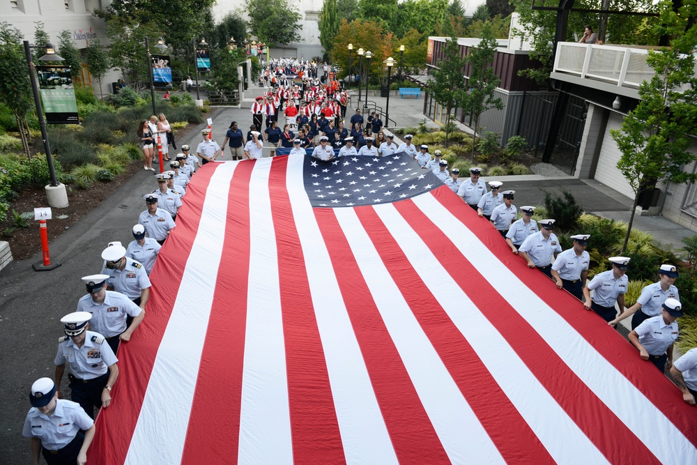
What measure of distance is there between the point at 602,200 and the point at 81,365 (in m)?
13.8

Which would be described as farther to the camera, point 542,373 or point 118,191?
point 118,191

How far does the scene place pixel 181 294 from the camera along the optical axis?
6195mm

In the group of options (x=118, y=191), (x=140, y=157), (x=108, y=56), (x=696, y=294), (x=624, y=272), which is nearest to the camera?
(x=624, y=272)

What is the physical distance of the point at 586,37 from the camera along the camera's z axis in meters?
16.0

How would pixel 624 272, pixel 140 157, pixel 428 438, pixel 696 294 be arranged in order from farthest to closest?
pixel 140 157 → pixel 696 294 → pixel 624 272 → pixel 428 438

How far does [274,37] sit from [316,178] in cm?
7257

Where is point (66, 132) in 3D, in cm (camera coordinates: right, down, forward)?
(-999, -353, 1766)

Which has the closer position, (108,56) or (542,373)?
(542,373)

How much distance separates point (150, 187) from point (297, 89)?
68.8ft

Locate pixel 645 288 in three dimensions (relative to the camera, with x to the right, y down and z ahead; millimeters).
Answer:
(3574, 679, 5988)

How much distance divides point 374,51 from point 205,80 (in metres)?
13.5

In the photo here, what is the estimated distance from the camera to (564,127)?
18469mm

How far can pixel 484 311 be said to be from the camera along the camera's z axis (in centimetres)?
627

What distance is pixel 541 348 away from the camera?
18.2 ft

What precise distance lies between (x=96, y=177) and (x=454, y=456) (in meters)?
13.5

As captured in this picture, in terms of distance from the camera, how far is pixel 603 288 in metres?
6.35

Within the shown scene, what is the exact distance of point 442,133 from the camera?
22.3 meters

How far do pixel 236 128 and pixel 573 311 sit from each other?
11396mm

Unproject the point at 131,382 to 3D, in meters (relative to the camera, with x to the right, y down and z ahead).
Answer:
(-2.07, 1.43, 4.74)

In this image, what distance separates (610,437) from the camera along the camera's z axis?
14.4 feet

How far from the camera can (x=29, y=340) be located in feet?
22.8

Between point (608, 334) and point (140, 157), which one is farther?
point (140, 157)
